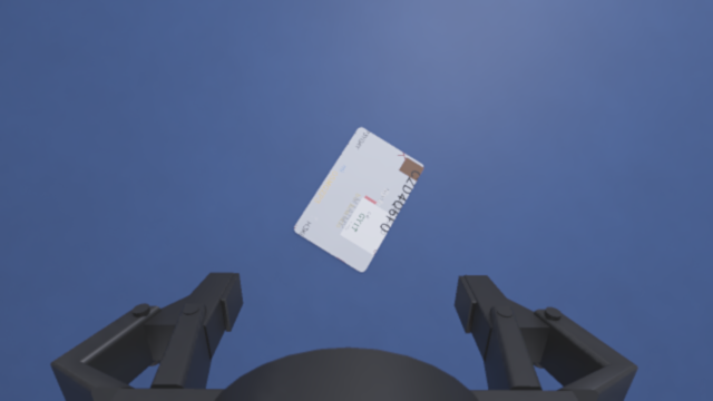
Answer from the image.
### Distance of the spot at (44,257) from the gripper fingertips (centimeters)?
It's 19.7cm.

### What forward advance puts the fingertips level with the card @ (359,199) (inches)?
4.2in along the approach axis.

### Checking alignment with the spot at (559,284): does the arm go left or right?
Pretty sure it's right.

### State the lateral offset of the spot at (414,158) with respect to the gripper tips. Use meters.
Probably 0.045m right.

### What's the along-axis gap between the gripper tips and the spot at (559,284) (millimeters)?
Around 90mm to go.

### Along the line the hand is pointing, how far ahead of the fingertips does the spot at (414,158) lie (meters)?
Something like 0.129m.

